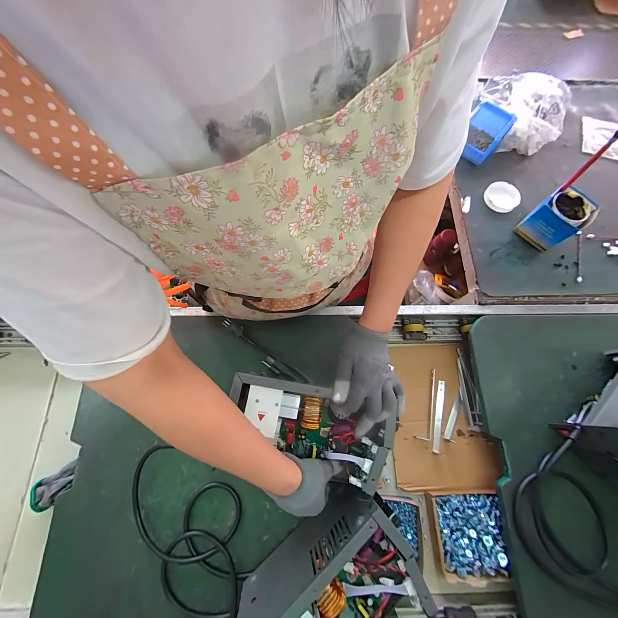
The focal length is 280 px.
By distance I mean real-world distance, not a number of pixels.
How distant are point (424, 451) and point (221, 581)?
1.520 ft

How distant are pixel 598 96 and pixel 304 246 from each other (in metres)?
1.251

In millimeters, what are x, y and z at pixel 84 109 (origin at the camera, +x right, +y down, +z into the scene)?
(-109, -97, 134)

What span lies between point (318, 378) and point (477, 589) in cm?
49.1

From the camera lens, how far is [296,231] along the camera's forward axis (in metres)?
0.236

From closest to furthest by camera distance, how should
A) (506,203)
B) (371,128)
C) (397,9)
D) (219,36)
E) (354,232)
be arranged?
1. (219,36)
2. (397,9)
3. (371,128)
4. (354,232)
5. (506,203)

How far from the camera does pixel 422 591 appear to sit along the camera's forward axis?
0.362 meters

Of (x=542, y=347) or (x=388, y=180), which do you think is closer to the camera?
(x=388, y=180)

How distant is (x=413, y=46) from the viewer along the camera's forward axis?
0.589ft

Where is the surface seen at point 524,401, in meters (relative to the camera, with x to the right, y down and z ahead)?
(0.461, 0.199, 0.591)

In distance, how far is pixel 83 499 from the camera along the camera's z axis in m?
0.502

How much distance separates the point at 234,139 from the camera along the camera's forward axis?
168 mm

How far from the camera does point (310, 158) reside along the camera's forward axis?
0.199 metres

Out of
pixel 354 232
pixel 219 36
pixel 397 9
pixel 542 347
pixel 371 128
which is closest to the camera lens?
pixel 219 36

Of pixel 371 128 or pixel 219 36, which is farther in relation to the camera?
pixel 371 128

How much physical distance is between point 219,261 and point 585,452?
744mm

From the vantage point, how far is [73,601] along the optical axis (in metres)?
0.456

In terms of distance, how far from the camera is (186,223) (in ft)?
0.653

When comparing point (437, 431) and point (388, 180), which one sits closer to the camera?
point (388, 180)

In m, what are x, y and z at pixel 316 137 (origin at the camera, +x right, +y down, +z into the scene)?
(0.005, -0.115, 0.185)

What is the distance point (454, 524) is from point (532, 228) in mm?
679

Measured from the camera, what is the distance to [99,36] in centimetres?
11.9

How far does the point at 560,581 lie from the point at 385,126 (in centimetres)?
77.9
